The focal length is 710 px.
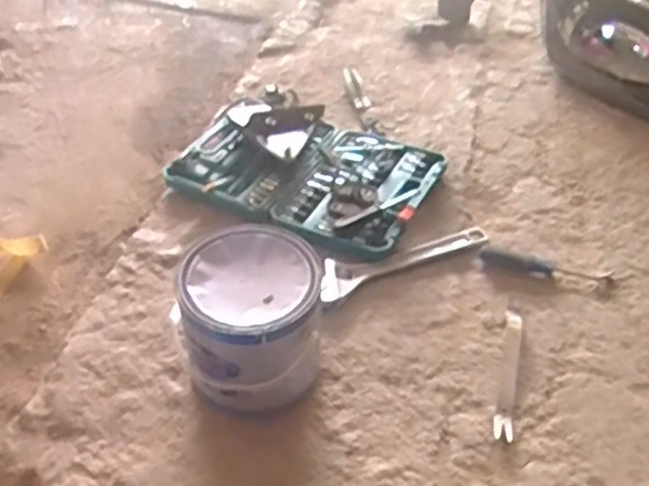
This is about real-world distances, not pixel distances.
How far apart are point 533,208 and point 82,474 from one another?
2.482 feet

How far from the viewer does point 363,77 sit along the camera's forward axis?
1.409 m

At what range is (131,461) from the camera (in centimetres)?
76.3

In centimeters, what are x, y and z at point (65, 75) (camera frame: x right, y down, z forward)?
(-54.8, -35.5, 148.9)

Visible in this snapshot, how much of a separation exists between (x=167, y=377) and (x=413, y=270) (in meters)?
0.364

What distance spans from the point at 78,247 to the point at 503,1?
48.68 inches

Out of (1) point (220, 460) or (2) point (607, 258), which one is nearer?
(1) point (220, 460)

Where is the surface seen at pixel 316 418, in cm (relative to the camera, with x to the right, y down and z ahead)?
(-0.9, 19.9, 80.1)

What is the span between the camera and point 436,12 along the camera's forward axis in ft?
5.593

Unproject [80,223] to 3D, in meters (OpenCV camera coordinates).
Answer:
(-0.385, -0.031, 1.107)

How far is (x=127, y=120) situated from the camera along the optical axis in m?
1.347

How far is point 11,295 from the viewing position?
3.227ft

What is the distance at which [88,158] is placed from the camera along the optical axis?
1.241 metres

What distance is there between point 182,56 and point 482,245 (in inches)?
34.54

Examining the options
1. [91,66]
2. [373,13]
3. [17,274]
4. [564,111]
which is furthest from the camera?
[373,13]

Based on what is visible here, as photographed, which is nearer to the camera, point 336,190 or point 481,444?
point 481,444

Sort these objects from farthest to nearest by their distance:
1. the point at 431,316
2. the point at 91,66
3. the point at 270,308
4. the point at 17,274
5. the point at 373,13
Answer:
the point at 373,13
the point at 91,66
the point at 17,274
the point at 431,316
the point at 270,308

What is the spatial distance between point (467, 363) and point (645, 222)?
0.433 m

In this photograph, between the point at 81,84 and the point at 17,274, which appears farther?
the point at 81,84

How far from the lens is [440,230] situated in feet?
3.480

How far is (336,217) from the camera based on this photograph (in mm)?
1039

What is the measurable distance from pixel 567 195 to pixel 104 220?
0.746 metres

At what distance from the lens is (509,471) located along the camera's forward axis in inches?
30.08
